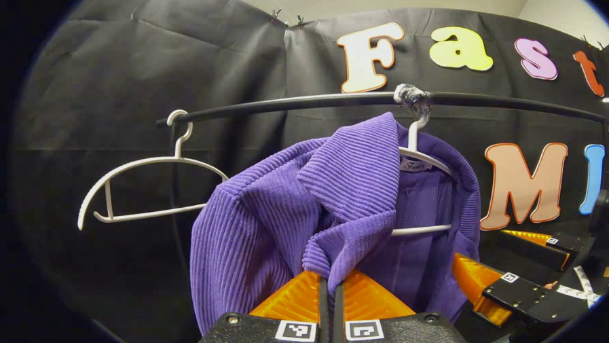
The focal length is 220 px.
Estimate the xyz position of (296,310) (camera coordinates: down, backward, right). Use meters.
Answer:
(0.075, -0.083, -0.006)

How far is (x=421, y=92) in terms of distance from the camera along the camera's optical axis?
21.0 cm

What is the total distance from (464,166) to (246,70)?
0.711m

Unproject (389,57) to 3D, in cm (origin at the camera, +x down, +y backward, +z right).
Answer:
(-44.5, -60.5, 27.9)

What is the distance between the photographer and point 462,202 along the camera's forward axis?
22.5cm

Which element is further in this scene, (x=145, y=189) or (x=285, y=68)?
(x=285, y=68)

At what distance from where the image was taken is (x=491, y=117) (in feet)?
1.421

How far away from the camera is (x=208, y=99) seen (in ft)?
1.780

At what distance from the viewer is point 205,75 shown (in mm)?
524

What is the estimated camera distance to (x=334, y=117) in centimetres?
72.7

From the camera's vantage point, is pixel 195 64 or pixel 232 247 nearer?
pixel 232 247

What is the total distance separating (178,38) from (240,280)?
2.140 ft

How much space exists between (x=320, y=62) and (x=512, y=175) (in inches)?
32.15

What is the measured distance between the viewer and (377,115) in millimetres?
649

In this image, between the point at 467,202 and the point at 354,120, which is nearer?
the point at 467,202

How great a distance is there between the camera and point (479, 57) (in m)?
0.437

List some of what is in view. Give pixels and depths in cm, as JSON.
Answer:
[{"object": "black rail", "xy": [305, 102], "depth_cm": 25.4}]

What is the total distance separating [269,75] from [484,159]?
31.85 inches
